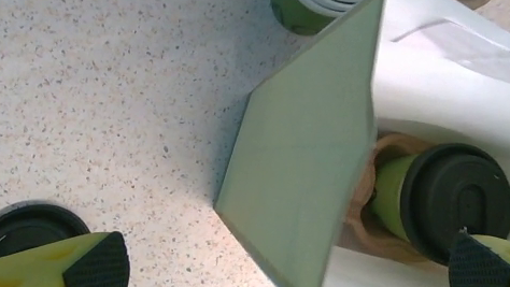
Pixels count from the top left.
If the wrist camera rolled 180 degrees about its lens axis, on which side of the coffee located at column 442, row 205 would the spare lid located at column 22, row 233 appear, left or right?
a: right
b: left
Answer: a: right
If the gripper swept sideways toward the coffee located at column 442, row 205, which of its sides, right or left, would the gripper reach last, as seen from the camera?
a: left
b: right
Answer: b: right
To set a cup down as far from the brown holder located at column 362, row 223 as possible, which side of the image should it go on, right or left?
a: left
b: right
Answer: a: left
